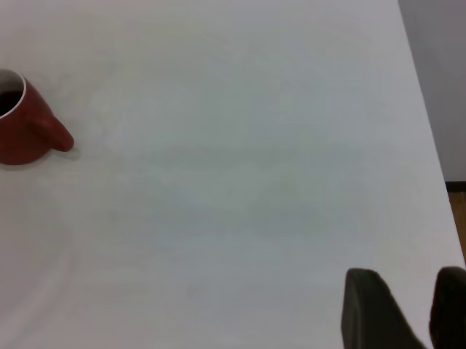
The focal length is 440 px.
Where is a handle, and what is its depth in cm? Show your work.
Position in the image: (44, 123)
Edge pixels: (45, 138), (60, 122)
Apparent span = sqrt((60 - 45)**2 + (138 - 122)**2) = 22 px
Actual span ~ 2.6 cm
Depth = focal length * actual span / apparent span = 440 * 2.6 / 22 = 52.0 cm
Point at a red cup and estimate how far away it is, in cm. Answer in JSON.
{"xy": [31, 131], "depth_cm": 49.7}
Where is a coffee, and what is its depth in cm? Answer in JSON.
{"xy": [10, 98], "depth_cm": 51.6}
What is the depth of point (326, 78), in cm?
62.3
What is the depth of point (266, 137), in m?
0.574
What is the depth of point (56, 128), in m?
0.509
